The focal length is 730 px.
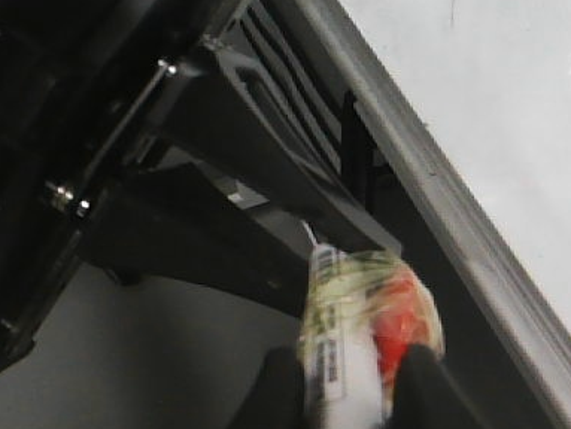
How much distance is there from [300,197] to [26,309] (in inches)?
3.12

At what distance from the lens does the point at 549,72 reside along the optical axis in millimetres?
278

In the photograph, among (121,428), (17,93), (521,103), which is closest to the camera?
(17,93)

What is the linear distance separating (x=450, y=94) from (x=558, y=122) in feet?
0.179

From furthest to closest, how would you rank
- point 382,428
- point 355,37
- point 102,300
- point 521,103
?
point 102,300 → point 355,37 → point 521,103 → point 382,428

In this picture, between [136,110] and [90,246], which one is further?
[90,246]

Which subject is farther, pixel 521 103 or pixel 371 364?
pixel 521 103

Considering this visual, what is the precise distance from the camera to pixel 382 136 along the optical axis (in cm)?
33.3

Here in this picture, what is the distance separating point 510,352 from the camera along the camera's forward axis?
263mm

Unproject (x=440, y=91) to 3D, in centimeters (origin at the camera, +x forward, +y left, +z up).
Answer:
(31.5, -6.8, 5.4)

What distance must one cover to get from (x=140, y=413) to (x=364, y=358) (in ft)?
3.648

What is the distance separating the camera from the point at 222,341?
47.92 inches

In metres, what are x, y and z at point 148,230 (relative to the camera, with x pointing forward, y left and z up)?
(0.189, 0.034, -0.004)

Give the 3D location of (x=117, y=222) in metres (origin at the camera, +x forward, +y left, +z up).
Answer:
(0.190, 0.042, -0.002)

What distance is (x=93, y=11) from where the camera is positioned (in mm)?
172

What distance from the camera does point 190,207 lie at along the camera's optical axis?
185 millimetres

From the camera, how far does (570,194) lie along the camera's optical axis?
26.0 centimetres

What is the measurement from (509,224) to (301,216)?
12.5 centimetres

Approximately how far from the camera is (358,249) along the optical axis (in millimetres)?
177

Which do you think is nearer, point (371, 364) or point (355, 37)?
point (371, 364)

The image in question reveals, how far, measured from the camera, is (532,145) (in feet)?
0.906

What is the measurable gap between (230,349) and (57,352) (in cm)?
27.6

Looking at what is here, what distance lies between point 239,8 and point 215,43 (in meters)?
0.012
